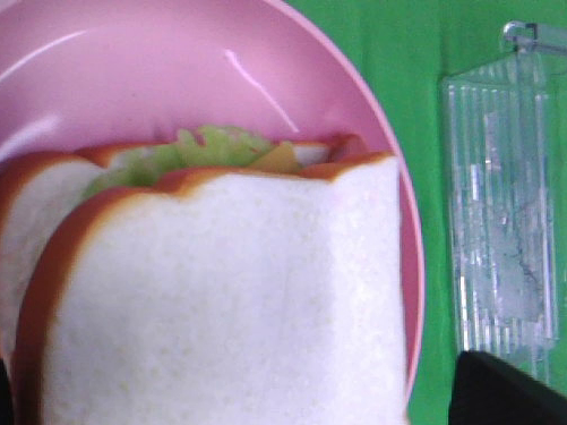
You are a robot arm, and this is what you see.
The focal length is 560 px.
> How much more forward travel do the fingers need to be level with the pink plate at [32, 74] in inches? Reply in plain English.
Depth-wise, along the approach, the pink plate at [32, 74] lies in front of the fingers by 3 inches.
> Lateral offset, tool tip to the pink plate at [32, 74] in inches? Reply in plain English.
To line the gripper up with the pink plate at [32, 74], it needs to move 2 inches to the left.
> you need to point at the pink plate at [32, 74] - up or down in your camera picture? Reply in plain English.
For pointing at the pink plate at [32, 74], the required shift in the wrist image is up.
